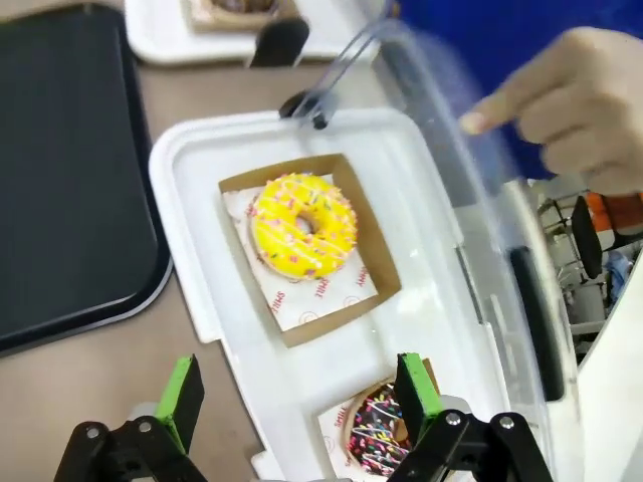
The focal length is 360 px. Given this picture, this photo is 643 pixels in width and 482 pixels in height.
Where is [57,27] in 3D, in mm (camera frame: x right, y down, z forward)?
(-291, -244, 268)

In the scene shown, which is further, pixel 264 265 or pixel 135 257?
pixel 264 265

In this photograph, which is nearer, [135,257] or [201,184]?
[135,257]

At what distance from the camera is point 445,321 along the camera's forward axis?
0.393 metres

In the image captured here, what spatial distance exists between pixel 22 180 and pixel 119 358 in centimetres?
17.8

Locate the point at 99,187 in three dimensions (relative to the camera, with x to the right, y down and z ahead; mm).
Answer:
(-190, -52, 268)

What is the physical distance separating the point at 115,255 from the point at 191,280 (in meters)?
0.071

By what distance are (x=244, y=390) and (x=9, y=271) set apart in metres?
0.222

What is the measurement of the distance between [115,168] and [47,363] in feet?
0.574

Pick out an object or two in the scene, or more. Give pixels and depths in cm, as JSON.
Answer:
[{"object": "sprinkled chocolate donut", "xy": [378, 437], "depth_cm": 27.9}]

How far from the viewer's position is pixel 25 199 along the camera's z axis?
23.5cm

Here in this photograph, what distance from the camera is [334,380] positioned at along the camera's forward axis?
1.038 feet

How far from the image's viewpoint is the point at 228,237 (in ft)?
0.997

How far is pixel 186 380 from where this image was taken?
114mm

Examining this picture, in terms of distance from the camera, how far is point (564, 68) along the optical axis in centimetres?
13.2

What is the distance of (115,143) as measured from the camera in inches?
11.05

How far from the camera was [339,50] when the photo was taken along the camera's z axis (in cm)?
40.9
